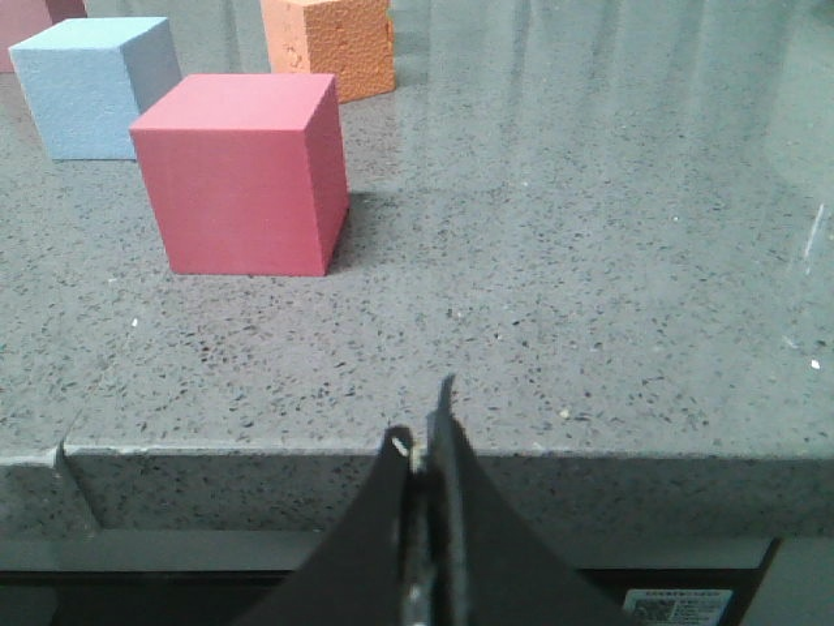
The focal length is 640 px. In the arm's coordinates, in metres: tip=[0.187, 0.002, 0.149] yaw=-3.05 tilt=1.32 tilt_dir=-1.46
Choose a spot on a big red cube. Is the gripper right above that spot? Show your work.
Big red cube: pixel (244, 174)
Spot straight below the gripper: (443, 612)
Offset right in the picture: about -0.063 m
Offset up in the picture: about 0.134 m
Picture right, in the arm's axes = (cos(yaw), sin(yaw)) = (cos(-3.05), sin(-3.05)) = (-0.996, -0.091)
Picture up, in the arm's axes = (-sin(yaw), cos(yaw)) = (0.091, -0.996)
Move = offset right * picture right + offset up * picture up = -0.063 * (-0.996, -0.091) + 0.134 * (0.091, -0.996) = (0.075, -0.128) m
New position = tip + move = (0.187, 0.002) + (0.075, -0.128) = (0.262, -0.126) m
Distance to move = sqrt(0.075^2 + (-0.128)^2) = 0.148 m
Lined up (within 0.02 m)? 0.148 >= 0.02, so no
